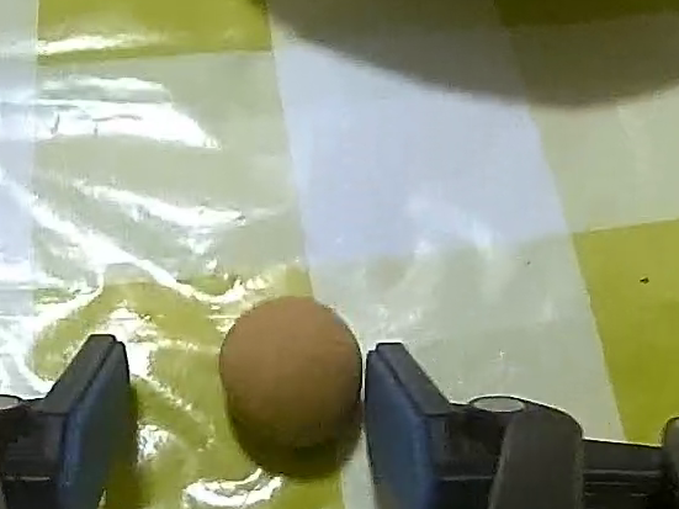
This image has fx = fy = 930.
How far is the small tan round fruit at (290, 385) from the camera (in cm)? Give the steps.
True size ≈ 2.8 cm
Edge pixels: (290, 296), (290, 449)
Apparent size = 449 - 296 = 153 px
Depth = focal length * true size / apparent size = 930 * 2.8 / 153 = 17.0 cm
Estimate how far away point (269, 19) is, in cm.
22.6
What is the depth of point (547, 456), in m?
0.09
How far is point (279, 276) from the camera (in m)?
0.19
